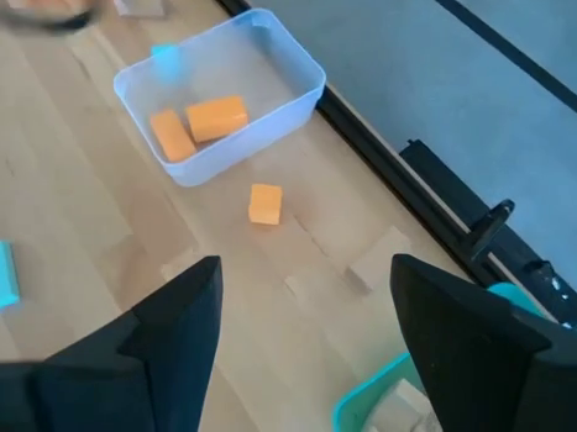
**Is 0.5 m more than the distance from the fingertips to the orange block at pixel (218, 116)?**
yes

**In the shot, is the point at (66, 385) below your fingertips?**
Yes.

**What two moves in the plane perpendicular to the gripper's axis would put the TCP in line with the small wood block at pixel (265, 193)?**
It's 0.018 m to the left and 0.068 m down in the gripper's frame.

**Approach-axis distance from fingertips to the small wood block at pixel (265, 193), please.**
0.279 m.

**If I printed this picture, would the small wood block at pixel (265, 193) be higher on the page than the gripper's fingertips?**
Yes.

